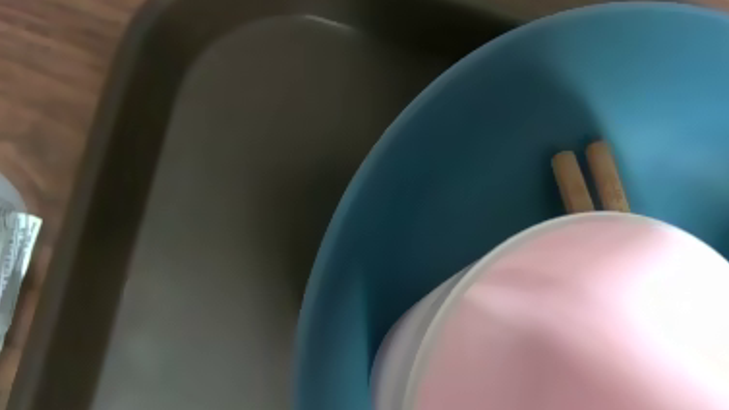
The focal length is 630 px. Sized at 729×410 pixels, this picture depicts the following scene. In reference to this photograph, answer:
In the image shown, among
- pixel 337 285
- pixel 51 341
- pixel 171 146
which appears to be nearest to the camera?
pixel 337 285

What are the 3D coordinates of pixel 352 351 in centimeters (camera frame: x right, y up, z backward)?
(-0.3, -3.5, -15.1)

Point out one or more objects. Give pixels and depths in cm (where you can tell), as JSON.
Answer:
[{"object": "pink cup", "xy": [602, 393]}, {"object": "blue plate", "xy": [718, 140], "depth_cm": 18.8}]

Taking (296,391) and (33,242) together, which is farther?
(33,242)

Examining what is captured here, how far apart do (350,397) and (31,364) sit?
0.252 ft

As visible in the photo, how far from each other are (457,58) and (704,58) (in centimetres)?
7.3

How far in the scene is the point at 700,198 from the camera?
0.199 meters

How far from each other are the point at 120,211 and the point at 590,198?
0.136 m

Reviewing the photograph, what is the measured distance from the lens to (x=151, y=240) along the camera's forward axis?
17.7 centimetres

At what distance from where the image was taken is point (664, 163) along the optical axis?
0.196 metres

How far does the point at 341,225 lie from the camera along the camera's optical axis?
5.36 inches

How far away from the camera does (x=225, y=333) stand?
176mm

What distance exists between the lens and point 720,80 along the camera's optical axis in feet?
0.575

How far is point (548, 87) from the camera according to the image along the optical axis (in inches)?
6.68

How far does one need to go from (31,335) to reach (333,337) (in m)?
0.076

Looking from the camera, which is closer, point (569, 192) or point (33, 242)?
point (33, 242)

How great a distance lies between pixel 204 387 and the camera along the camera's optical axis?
17.3cm

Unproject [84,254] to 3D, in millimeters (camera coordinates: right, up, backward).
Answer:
(-71, -13, -168)
